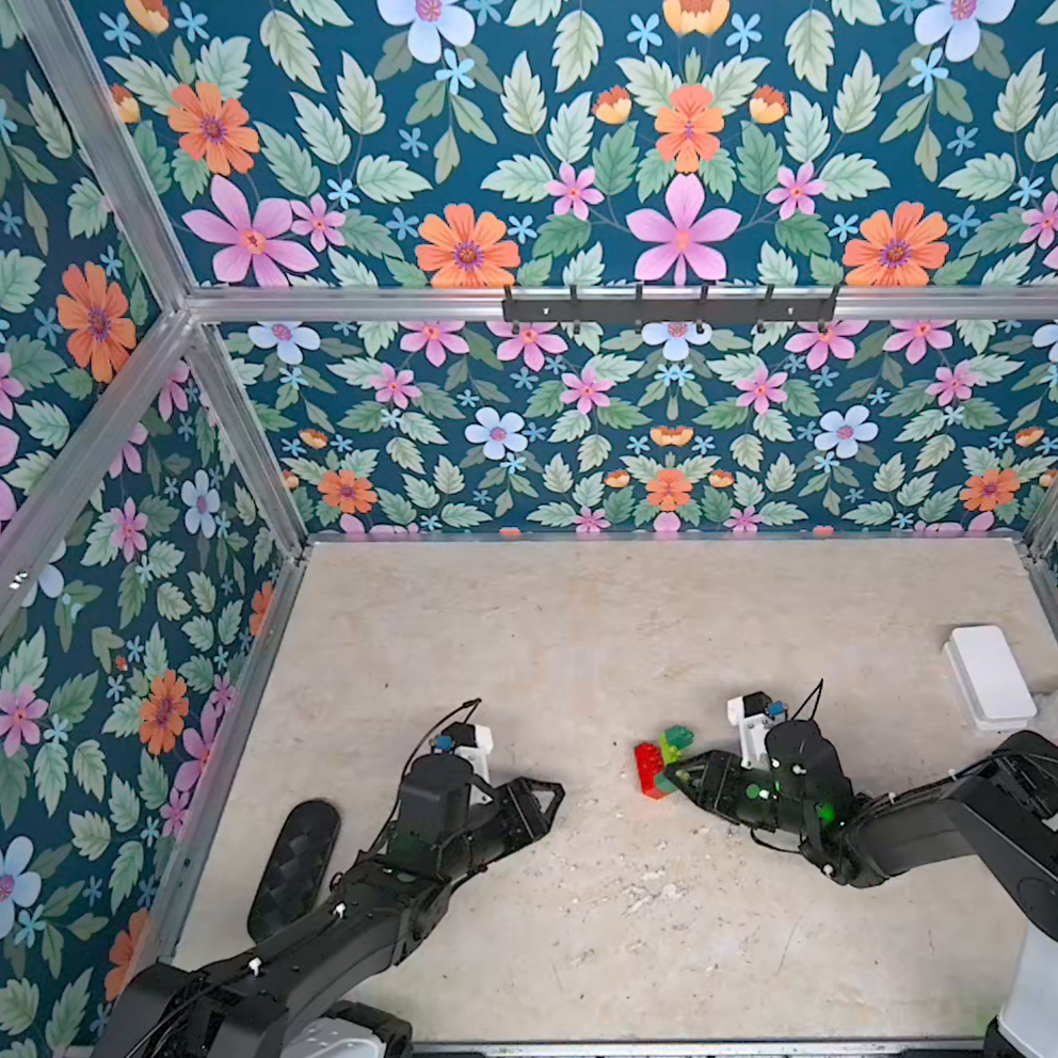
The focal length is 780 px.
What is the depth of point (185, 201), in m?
0.868
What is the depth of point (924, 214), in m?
0.880
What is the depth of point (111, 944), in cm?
85.8
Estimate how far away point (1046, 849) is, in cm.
50.6
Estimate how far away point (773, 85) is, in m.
0.779
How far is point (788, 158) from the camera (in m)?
0.832
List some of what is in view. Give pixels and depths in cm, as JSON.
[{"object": "black hook rail", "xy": [638, 308], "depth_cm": 94.5}]
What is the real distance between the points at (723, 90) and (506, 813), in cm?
75.7
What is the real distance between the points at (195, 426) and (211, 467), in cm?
6.1
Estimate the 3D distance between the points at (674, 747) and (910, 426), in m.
0.576
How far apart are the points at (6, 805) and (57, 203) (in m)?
0.580
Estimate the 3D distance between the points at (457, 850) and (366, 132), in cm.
73.1
